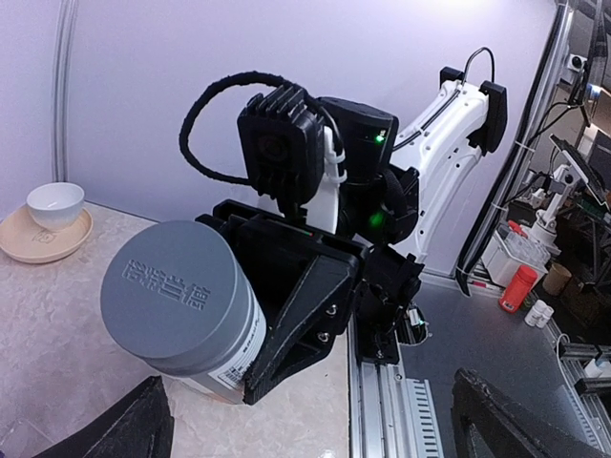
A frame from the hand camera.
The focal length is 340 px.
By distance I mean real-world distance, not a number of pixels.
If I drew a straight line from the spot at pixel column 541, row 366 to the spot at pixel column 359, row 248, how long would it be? 24.8 in
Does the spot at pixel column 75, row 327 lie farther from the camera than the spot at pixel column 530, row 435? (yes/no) yes
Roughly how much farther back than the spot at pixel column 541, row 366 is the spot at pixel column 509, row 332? 3.3 in
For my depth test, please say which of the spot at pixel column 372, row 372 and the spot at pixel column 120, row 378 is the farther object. the spot at pixel column 372, row 372
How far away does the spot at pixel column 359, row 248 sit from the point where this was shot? 7.3 in
